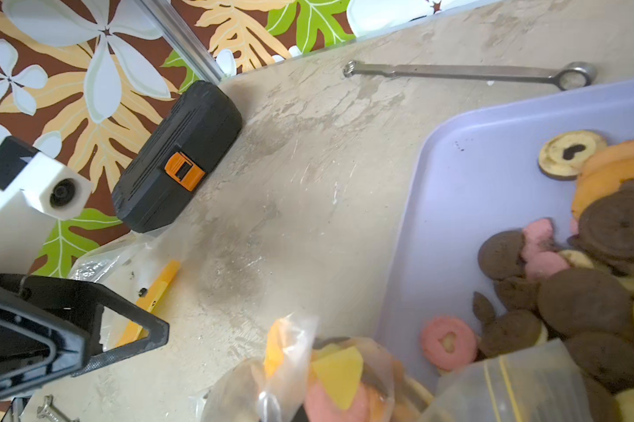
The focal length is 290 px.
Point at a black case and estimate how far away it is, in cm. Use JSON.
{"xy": [178, 159], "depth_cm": 43.3}
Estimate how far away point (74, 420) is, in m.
0.398
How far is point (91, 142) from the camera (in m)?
0.552
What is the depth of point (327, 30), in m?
0.448
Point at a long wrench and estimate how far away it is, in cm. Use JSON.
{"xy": [467, 72], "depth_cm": 25.8}
